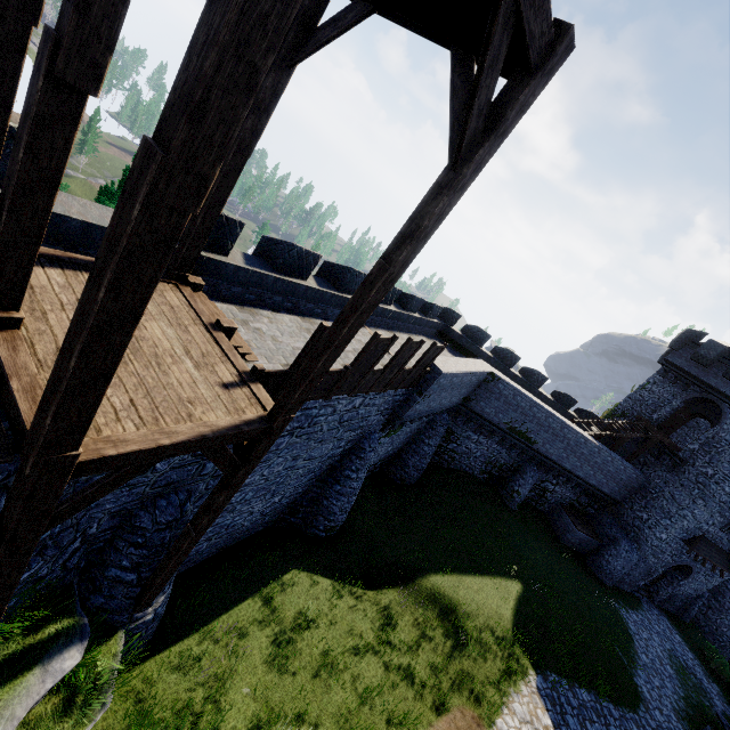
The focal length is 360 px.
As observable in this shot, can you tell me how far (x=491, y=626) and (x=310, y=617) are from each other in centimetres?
839

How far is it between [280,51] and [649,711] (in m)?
27.5

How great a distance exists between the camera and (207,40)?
6.55ft

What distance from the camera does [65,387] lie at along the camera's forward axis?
284 centimetres

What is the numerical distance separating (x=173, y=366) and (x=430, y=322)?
56.0 feet

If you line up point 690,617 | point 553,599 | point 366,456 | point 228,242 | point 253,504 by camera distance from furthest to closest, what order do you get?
1. point 690,617
2. point 553,599
3. point 366,456
4. point 253,504
5. point 228,242

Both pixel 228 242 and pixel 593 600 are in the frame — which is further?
pixel 593 600

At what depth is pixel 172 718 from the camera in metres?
8.12

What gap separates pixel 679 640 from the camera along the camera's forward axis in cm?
2514

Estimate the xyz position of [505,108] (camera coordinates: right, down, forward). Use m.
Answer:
(1.54, -2.81, 4.00)

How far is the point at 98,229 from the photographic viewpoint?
6.56 m

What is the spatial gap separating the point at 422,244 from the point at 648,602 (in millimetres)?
36041

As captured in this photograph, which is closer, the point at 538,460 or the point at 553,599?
the point at 553,599

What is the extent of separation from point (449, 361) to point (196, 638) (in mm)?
12682

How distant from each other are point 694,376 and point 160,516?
34488 mm

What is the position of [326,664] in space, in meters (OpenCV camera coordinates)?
(-1.17, 9.18, 11.19)

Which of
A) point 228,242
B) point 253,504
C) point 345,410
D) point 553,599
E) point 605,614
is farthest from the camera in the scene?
point 605,614

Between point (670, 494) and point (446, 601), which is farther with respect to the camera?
point (670, 494)

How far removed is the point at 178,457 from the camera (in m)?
6.95

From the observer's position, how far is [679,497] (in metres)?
24.4

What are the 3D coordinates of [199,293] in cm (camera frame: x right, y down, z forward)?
(-350, -150, 770)

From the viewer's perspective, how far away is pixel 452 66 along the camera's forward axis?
4.48 m

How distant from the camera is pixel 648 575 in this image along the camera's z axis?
26.3 m
